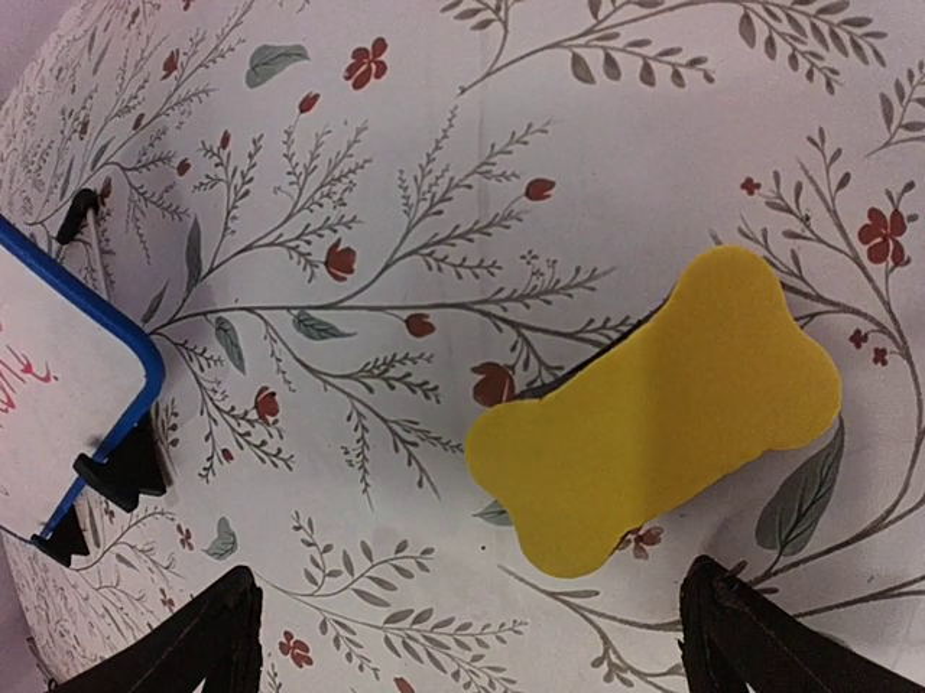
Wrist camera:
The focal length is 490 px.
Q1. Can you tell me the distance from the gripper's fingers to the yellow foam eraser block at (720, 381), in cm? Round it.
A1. 6 centimeters

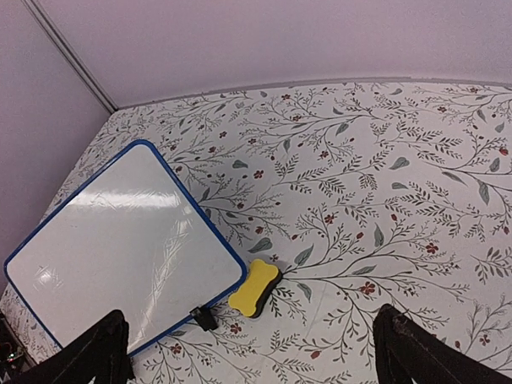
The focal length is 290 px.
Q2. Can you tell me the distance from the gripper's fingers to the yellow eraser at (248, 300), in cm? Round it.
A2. 24 centimeters

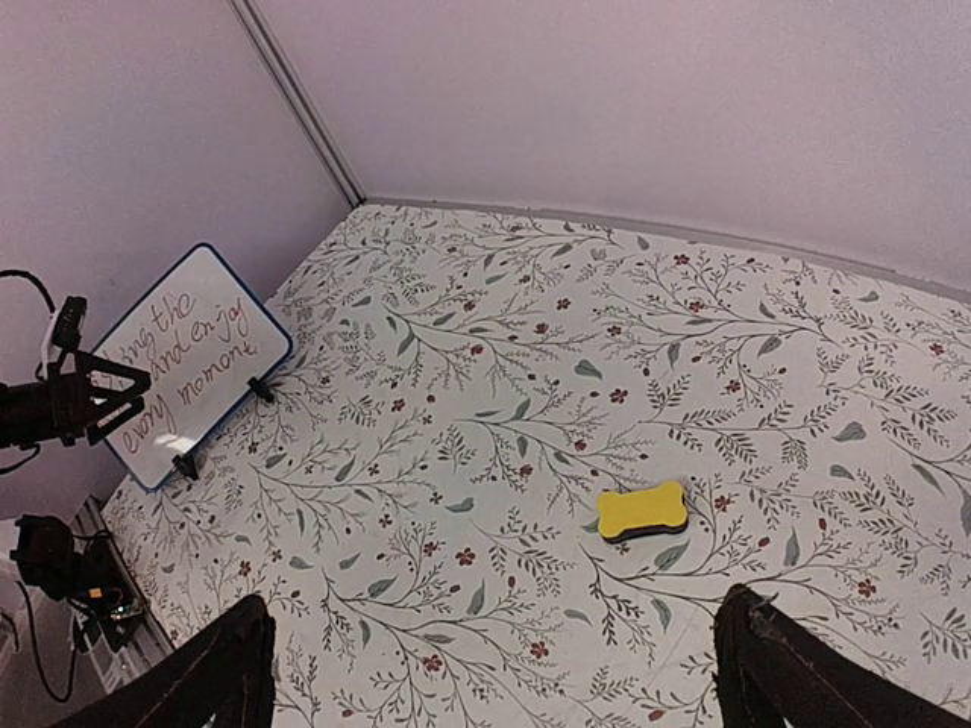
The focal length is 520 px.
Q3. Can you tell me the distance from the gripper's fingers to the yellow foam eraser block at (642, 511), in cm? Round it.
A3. 31 centimeters

